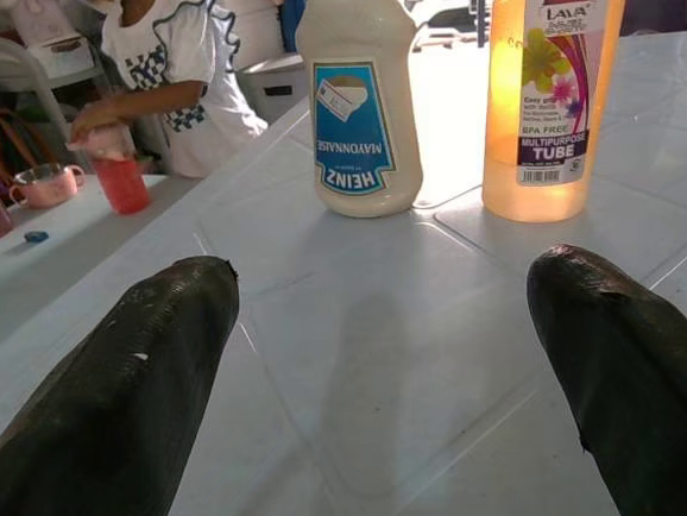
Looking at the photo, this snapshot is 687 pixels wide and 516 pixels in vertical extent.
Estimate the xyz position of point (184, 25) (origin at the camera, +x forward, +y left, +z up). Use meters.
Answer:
(0.994, 0.328, 0.480)

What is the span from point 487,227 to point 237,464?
0.537 feet

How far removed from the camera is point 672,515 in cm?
6.3

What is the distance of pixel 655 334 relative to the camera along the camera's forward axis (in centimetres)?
6.5

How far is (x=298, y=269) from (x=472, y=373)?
0.100m

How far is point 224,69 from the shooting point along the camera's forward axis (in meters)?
1.073

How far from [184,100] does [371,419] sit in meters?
1.019

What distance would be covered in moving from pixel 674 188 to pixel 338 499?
245 millimetres

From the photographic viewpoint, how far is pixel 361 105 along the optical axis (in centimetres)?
23.4

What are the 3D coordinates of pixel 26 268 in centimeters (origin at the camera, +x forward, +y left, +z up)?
(82.5, 53.8, -1.7)

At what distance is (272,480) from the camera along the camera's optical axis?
0.447 feet

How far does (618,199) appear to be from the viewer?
25.3cm

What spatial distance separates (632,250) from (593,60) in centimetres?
8.5

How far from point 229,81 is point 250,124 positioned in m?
0.103

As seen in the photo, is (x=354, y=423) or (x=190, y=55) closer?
(x=354, y=423)

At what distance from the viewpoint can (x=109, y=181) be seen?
0.941 m

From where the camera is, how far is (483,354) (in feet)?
0.550

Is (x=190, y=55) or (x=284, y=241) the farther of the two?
(x=190, y=55)

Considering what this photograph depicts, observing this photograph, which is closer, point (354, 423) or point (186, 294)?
point (186, 294)

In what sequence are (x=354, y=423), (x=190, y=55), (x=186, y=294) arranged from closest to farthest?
1. (x=186, y=294)
2. (x=354, y=423)
3. (x=190, y=55)

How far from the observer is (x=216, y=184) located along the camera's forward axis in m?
0.337

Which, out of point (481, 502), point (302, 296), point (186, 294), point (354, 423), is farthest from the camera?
point (302, 296)

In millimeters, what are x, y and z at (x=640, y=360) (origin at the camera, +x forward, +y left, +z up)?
(65, -41, -14)
